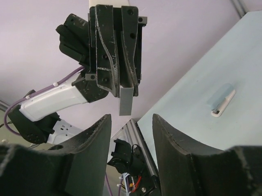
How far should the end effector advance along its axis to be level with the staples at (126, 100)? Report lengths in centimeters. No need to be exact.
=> About 2 cm.
